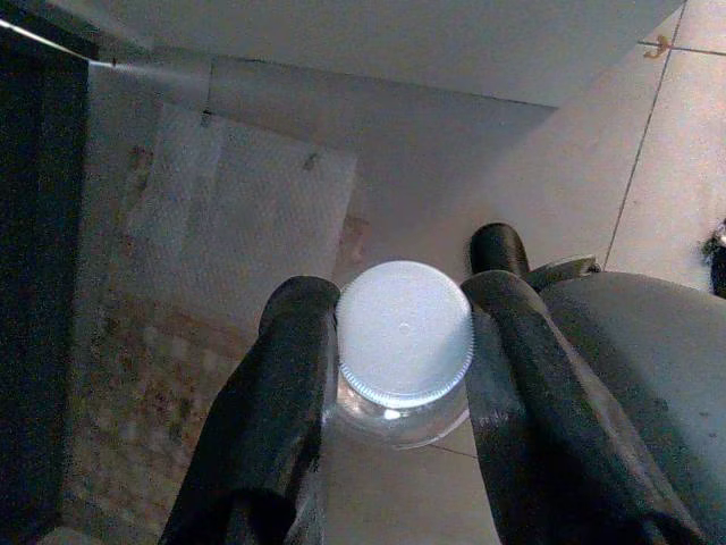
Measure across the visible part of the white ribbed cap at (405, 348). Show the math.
Real size ~ 2.8 cm
Edge pixels: (402, 261), (408, 406)
Apparent size = sqrt((408 - 402)**2 + (406 - 261)**2) = 145 px
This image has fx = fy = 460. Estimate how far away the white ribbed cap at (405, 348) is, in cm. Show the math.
Distance from the camera = focal length * real size / apparent size = 460 * 2.8 / 145 = 8.9 cm
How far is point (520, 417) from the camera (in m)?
0.067
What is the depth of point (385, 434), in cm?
10.4
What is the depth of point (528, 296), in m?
0.087
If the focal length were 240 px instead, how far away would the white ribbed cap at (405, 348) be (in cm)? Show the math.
Distance from the camera = focal length * real size / apparent size = 240 * 2.8 / 145 = 4.6 cm
